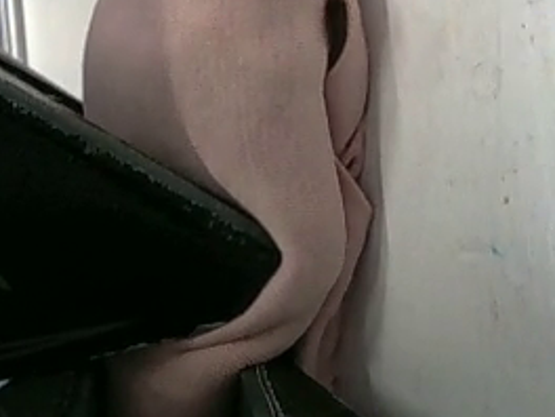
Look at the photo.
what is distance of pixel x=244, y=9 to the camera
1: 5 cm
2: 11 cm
2
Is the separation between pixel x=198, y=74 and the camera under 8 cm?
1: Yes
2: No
2
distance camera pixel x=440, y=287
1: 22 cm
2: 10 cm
2
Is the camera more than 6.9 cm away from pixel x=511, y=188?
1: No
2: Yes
2
